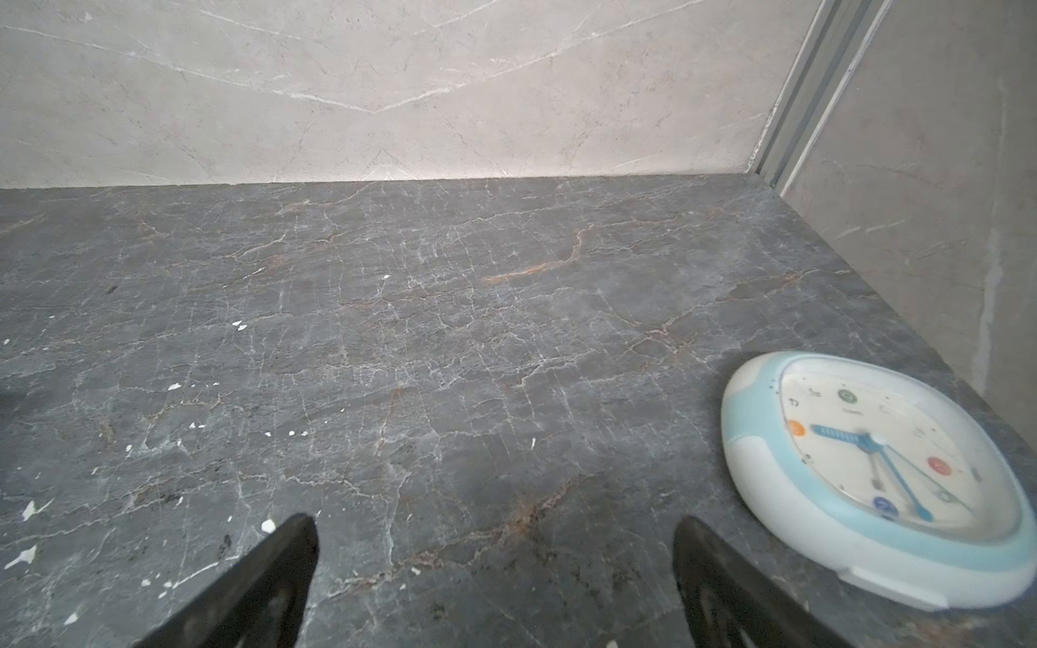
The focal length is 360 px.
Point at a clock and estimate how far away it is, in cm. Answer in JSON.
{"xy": [869, 473], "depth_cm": 15.1}
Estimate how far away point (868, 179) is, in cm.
32.4
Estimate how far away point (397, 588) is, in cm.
15.6
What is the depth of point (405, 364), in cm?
23.7
